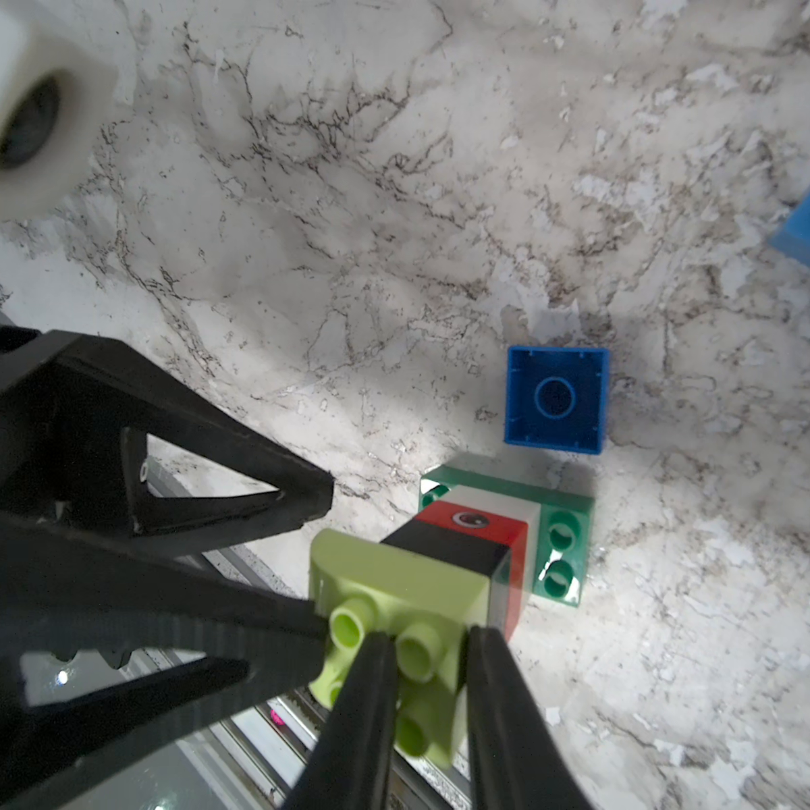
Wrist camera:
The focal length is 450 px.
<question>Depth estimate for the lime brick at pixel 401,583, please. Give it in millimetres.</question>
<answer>97</answer>
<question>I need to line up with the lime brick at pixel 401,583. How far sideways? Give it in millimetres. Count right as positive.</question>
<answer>-5</answer>
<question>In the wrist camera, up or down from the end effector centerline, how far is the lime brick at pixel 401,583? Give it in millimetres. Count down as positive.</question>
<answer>-12</answer>
